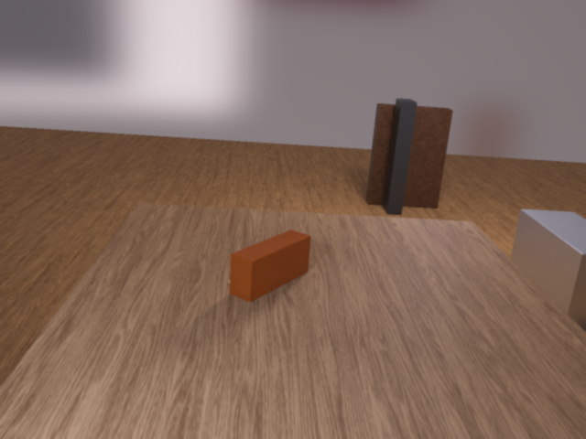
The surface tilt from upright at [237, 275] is 0°.
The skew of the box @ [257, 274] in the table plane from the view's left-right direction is 55°.
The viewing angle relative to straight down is 71°.
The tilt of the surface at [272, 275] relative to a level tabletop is 90°.
